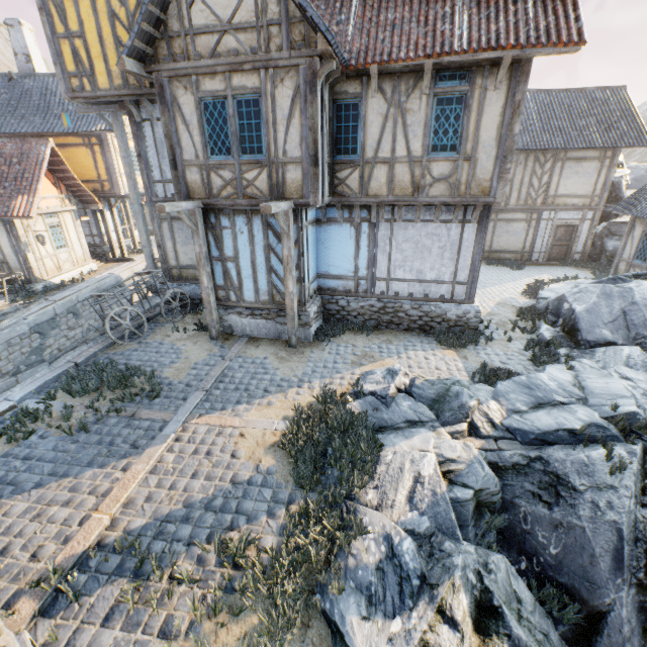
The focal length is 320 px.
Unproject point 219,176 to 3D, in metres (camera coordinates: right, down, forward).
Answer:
(-2.70, -3.83, 8.43)

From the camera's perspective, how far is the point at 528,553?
5.24 meters

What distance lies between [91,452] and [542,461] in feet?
26.6

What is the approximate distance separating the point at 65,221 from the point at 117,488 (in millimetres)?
16949

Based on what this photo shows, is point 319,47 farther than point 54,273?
No

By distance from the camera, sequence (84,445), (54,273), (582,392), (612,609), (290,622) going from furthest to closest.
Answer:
(54,273)
(582,392)
(84,445)
(612,609)
(290,622)

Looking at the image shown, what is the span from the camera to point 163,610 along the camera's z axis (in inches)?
150

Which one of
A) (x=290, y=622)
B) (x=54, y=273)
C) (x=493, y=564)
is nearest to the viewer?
(x=290, y=622)

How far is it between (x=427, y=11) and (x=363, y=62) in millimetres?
1993

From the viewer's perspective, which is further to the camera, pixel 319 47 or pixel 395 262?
pixel 395 262

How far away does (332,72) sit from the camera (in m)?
7.46

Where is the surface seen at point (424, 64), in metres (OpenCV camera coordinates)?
(2.27, -5.84, 7.29)

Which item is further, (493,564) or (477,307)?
(477,307)

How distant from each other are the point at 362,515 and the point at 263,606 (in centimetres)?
165

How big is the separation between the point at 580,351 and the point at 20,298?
20.4 m

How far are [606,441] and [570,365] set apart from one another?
2.46 meters

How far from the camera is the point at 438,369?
334 inches

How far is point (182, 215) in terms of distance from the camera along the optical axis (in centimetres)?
826

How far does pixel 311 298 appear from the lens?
33.6ft

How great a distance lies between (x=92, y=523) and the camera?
472cm

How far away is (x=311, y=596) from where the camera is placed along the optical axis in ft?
12.5

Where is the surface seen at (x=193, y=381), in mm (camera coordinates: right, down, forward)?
(-3263, 1460, 8125)

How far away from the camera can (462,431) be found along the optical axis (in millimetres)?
6207
